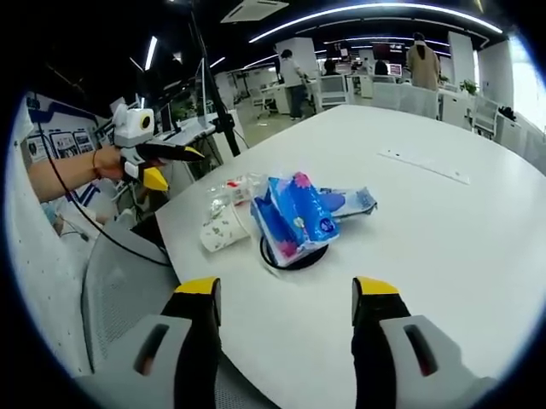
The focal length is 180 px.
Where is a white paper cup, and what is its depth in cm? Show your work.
Location: (220, 232)
Endpoints: (214, 217), (229, 245)
Span in the image = √((229 - 214)² + (245 - 217)²) = 32 px
Physical span ≈ 5.5 cm
Distance from the camera = focal length · physical span / span in the image = 180 · 5.5 / 32 = 30.9 cm
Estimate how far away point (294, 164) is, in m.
0.507
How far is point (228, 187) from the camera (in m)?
0.389
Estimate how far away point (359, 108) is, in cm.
90.3
